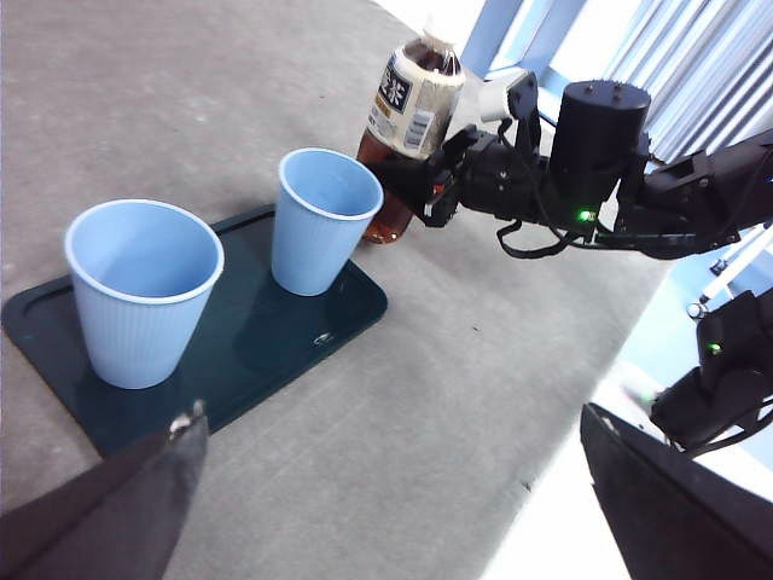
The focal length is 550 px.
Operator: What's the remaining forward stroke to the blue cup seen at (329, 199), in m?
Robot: about 0.375 m
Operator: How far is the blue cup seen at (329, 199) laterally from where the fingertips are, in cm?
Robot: left: 6.0 cm
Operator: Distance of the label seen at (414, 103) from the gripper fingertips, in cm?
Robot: about 36.5 cm
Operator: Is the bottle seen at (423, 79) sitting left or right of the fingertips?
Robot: right
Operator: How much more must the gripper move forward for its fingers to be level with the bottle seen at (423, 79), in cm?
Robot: about 35.3 cm
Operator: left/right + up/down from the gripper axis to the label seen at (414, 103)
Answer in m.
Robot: right: 0.014 m, up: 0.058 m
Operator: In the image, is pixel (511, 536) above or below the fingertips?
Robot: below
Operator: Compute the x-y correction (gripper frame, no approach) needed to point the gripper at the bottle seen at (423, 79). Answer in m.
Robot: right: 0.020 m, up: 0.075 m
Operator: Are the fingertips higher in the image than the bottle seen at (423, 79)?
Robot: no
